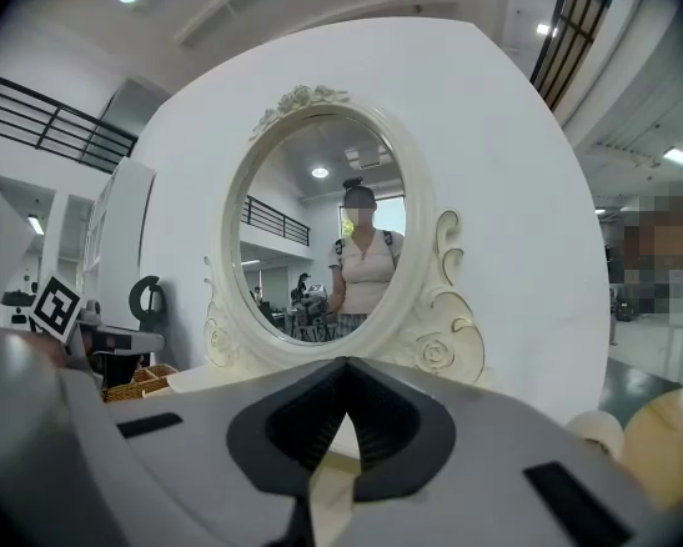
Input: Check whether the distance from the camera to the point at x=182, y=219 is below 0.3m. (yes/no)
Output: No.
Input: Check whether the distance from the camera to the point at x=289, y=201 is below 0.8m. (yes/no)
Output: Yes.
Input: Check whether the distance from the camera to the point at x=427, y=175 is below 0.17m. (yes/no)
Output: No.
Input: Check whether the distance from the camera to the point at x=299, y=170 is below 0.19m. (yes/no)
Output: No.
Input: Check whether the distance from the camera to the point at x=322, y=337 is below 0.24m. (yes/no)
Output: No.
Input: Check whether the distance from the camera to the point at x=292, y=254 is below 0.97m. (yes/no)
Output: Yes.
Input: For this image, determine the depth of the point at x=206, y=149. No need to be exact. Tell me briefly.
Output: Around 0.61m.
